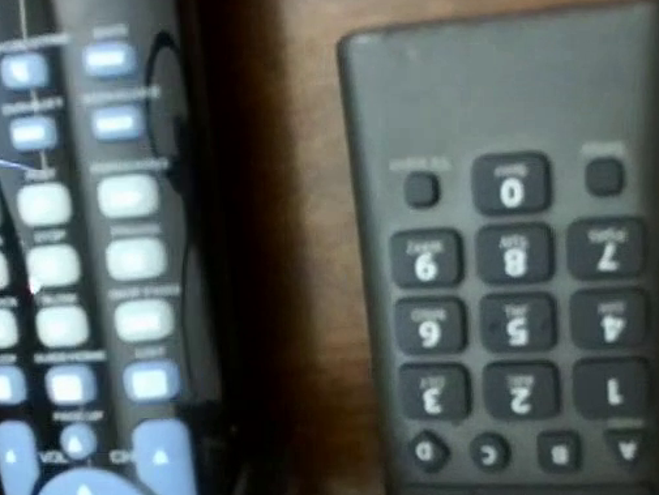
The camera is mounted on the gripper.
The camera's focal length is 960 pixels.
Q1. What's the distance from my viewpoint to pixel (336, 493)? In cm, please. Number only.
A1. 18.3

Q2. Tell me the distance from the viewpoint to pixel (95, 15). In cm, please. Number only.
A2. 15.9

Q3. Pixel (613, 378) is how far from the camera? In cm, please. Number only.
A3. 14.1

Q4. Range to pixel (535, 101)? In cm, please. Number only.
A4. 14.0

